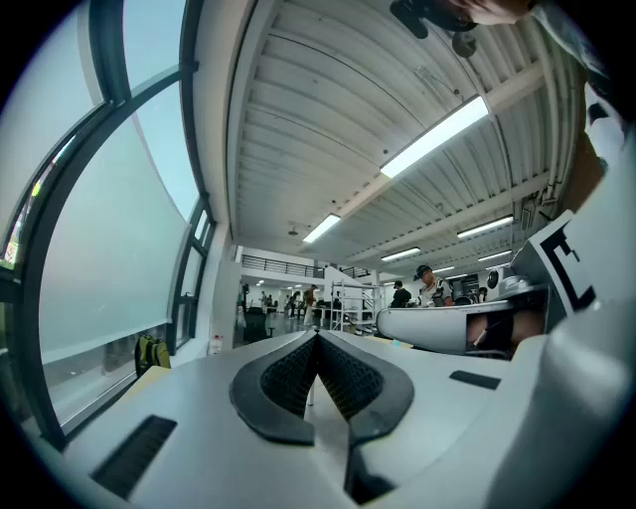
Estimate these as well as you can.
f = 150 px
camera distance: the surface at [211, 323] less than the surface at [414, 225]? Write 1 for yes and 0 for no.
1

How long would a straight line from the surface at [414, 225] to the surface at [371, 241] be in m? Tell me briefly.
~1.17 meters

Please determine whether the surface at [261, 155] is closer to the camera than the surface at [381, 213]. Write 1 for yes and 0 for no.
1

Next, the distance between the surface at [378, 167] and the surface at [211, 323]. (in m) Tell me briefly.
Roughly 3.46 meters in a straight line.

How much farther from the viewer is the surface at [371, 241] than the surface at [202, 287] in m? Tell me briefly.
1.55 meters.

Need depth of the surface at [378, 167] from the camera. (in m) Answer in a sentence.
The depth is 1.67 meters.

